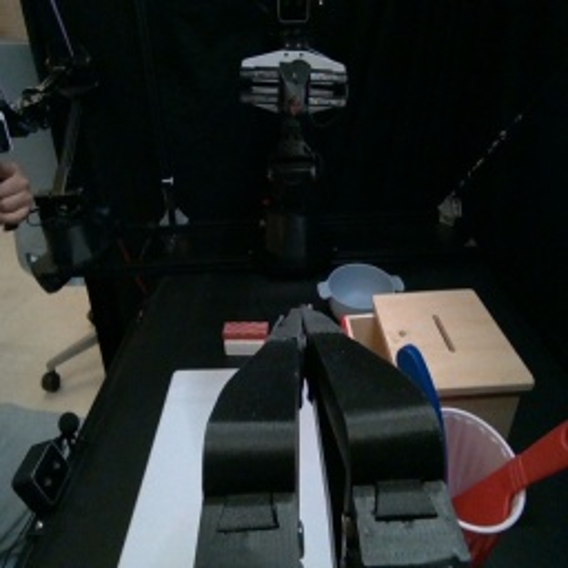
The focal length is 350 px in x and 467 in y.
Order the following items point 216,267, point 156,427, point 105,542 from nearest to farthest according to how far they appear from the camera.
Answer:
point 105,542 → point 156,427 → point 216,267

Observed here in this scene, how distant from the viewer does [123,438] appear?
454mm

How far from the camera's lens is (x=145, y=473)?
41.9 cm

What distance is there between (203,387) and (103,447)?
0.460 ft

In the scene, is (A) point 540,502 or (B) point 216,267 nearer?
(A) point 540,502

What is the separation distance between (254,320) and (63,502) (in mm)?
333

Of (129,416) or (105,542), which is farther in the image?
(129,416)

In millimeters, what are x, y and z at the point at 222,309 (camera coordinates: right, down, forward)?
(-118, 35, 647)

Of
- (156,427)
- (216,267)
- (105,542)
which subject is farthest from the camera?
(216,267)

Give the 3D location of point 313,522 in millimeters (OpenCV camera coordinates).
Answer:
(30, 196, 379)

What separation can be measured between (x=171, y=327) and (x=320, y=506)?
353 millimetres

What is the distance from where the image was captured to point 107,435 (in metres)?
0.457

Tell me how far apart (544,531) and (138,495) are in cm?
45.0

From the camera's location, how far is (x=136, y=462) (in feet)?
1.409

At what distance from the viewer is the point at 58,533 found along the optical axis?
0.371m

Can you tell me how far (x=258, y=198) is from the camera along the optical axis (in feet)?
3.040

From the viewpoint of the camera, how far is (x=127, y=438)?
0.454 metres

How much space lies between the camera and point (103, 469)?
42.3cm

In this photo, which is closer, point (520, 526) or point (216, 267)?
point (520, 526)

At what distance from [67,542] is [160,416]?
14.6 centimetres

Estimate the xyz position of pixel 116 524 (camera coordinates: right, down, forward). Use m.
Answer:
(-0.186, 0.197, 0.377)

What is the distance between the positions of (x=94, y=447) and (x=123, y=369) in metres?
0.114

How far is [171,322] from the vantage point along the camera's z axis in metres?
0.621
